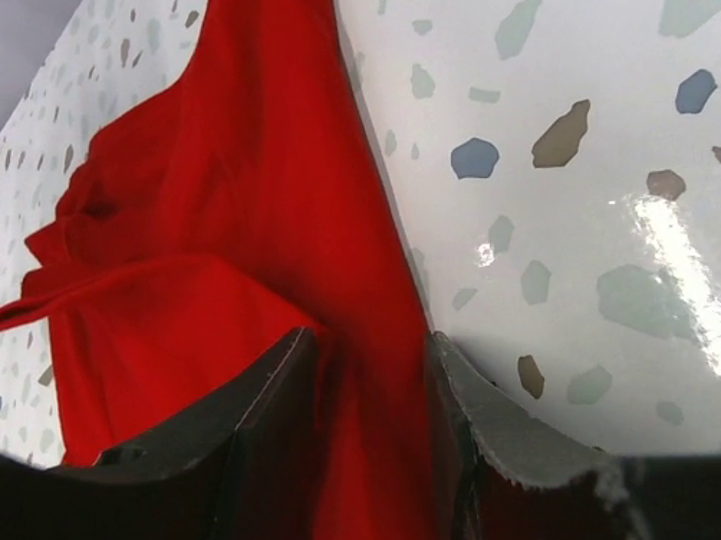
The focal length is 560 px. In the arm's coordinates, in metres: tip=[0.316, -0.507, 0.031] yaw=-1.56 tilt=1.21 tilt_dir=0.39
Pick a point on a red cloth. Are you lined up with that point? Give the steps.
Red cloth: at (223, 219)
Where the gripper would land, going straight down: (389, 342)
Gap right in the image ≈ -0.080 m
Gap up in the image ≈ 0.048 m
Image right, in the arm's axes = (cos(yaw), sin(yaw)) = (cos(-1.56), sin(-1.56)) = (0.011, -1.000)
Image up, in the arm's axes = (-sin(yaw), cos(yaw)) = (1.000, 0.011)
Move = gap right × image right + gap up × image up = -0.080 × (0.011, -1.000) + 0.048 × (1.000, 0.011) = (0.047, 0.081) m
Target = tip + move = (0.316, -0.507) + (0.047, 0.081) = (0.363, -0.426) m
Distance to move = √(0.047² + 0.081²) = 0.094 m
Lined up (within 0.02 m)? 0.094 ≥ 0.02, so no
